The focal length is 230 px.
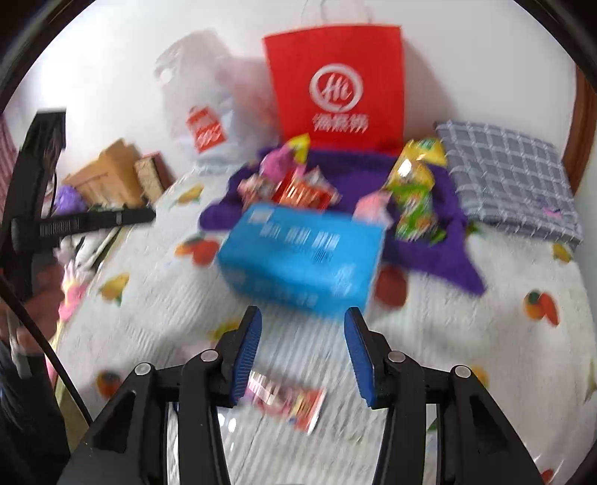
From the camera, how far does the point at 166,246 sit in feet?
1.086

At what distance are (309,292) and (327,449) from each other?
13.9cm

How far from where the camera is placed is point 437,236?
10.01 inches

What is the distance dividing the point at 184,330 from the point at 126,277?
7.11 inches

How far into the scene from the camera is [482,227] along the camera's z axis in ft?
0.862

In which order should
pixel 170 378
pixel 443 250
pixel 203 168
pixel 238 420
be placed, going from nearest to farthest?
pixel 170 378 → pixel 238 420 → pixel 443 250 → pixel 203 168

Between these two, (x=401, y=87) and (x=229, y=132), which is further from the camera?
(x=229, y=132)

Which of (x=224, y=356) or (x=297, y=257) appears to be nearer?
(x=224, y=356)

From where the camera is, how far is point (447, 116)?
342mm

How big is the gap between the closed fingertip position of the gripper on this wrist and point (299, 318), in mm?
97

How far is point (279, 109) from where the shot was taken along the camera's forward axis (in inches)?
14.35

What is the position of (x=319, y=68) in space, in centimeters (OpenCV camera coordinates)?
(2.6, -29.7, 28.0)

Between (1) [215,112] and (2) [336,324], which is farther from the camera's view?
(1) [215,112]

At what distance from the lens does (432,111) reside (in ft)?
1.145

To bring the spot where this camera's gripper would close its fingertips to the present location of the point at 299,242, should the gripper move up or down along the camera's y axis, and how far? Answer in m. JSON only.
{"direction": "up", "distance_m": 0.047}

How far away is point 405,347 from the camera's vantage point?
0.611 feet

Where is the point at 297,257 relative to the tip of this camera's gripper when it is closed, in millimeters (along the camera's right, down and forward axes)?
(-6, -33, 70)

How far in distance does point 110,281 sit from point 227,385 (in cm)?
39.0

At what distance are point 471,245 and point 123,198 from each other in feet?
4.027

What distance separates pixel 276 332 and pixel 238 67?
0.463 metres

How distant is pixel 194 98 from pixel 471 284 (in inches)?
20.70

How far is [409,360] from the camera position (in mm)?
71

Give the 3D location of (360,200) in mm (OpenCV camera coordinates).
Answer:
(80, -73, 305)

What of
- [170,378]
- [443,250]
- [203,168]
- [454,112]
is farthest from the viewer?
[203,168]

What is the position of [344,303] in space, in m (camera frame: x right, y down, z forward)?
(0.034, 0.041, 0.184)

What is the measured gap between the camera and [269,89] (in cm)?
42.0

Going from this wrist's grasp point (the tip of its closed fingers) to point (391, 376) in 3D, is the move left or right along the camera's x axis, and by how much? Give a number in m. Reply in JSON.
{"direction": "right", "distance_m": 0.029}
